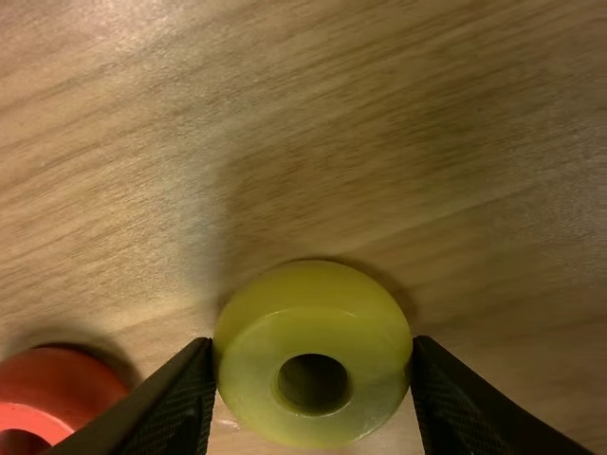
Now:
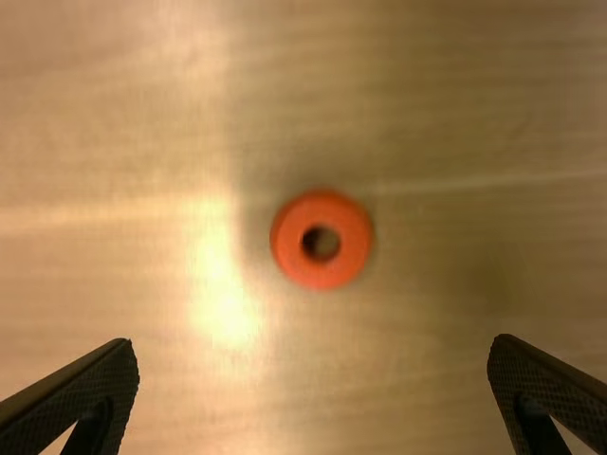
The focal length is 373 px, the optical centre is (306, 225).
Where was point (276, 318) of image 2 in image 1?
out of view
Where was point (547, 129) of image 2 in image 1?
[338, 183]
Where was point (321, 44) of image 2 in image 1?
out of view
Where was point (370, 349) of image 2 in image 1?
out of view
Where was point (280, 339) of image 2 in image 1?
out of view
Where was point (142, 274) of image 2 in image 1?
out of view
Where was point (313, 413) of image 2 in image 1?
out of view
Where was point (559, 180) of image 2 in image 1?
[392, 256]
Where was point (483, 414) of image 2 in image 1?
out of view
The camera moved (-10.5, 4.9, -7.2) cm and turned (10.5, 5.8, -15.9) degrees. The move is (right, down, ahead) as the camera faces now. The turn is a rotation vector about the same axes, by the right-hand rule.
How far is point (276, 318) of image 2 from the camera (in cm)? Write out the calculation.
Match in image 1: out of view, so can't triangulate
Depth ≈ 17.8 cm
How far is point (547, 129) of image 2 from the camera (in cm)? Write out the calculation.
Match in image 1: (338, 183)
Lens distortion: small
Corrected for the turn = (338, 183) rotated by (-10.5, -5.8, 15.9) degrees = (301, 256)
Disparity in x = 301 − 547 = -246 px
Pixels from centre = 301 − 306 = -5 px
Depth = (focal length × move right − pixels from centre × move ahead) ÷ disparity = (373 × (-10.5) − (-5) × (-7.2)) ÷ (-246) = (-3916.5 − 36) ÷ (-246) = -3952.5 ÷ (-246) = 16.1 cm
